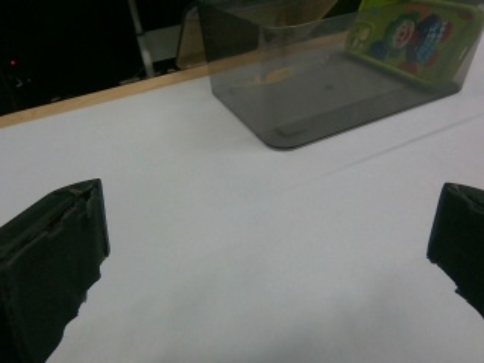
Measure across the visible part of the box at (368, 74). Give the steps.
True size ≈ 25.0 cm
Edges: (210, 74), (465, 74)
Apparent size = 465 − 210 = 255 px
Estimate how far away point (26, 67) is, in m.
1.589
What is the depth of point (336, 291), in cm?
17.2
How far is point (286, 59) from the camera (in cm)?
23.0
